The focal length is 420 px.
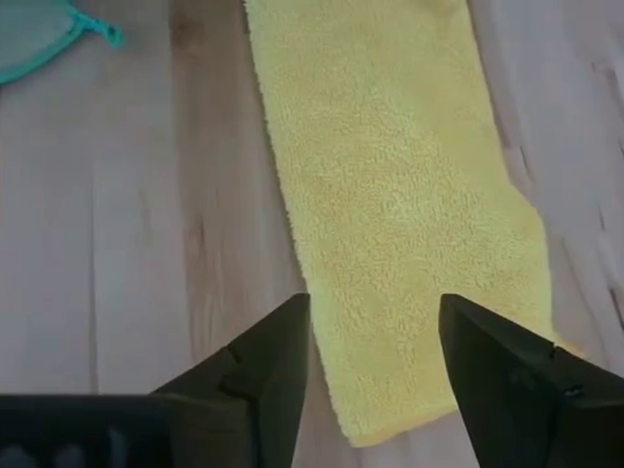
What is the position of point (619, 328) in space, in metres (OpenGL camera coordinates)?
(0.191, -0.058, -0.249)

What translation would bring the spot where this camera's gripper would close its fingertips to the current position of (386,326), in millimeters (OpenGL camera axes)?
(23, -30, -114)

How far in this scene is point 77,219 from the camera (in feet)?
0.73

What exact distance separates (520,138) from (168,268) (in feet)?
0.76

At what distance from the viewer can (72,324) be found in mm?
210

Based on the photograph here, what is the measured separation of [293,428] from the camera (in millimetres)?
85

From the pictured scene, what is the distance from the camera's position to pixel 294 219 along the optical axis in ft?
0.77

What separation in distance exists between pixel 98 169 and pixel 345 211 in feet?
0.44

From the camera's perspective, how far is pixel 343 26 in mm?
269

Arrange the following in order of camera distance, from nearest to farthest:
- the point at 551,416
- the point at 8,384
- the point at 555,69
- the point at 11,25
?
1. the point at 551,416
2. the point at 8,384
3. the point at 11,25
4. the point at 555,69

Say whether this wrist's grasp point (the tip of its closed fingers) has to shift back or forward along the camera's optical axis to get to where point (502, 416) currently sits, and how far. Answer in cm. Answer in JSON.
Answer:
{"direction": "back", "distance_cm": 3.6}

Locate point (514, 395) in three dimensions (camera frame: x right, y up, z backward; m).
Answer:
(0.034, -0.027, -0.068)

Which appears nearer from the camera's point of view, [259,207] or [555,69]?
[259,207]

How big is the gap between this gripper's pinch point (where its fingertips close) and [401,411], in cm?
12.8

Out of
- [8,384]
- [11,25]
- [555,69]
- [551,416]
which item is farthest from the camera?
[555,69]

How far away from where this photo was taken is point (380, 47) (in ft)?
0.88

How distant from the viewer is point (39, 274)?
21.3cm

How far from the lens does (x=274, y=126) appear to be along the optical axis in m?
0.25

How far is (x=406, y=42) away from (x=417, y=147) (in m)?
0.07

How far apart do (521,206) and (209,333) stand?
0.643 ft

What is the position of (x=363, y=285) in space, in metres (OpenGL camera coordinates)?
(0.028, -0.028, -0.227)

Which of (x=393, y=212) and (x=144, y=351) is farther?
(x=393, y=212)

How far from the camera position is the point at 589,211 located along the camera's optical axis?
265mm

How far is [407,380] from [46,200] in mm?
207

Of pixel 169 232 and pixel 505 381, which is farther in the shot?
pixel 169 232

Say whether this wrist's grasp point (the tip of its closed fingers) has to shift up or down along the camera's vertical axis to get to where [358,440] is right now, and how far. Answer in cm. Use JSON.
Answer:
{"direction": "down", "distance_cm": 8.4}
